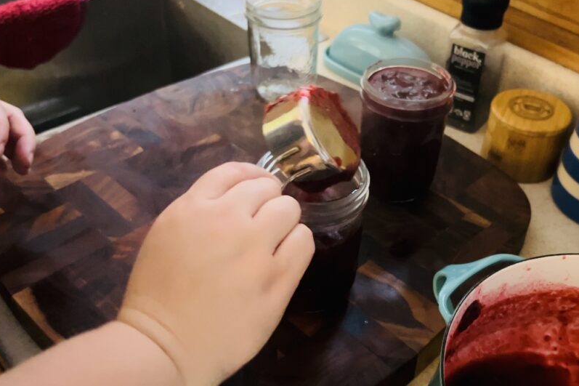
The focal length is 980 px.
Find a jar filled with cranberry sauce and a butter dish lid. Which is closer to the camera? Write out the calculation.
Jar filled with cranberry sauce: at (328, 238), depth ≈ 74.9 cm
Butter dish lid: at (369, 46), depth ≈ 100.2 cm
Compare the depths: 74.9 < 100.2
Closer to the camera: jar filled with cranberry sauce
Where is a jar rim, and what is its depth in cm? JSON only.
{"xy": [333, 205], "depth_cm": 73.6}
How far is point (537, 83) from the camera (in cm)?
94.7
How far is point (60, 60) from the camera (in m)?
1.167
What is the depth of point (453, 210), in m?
0.873
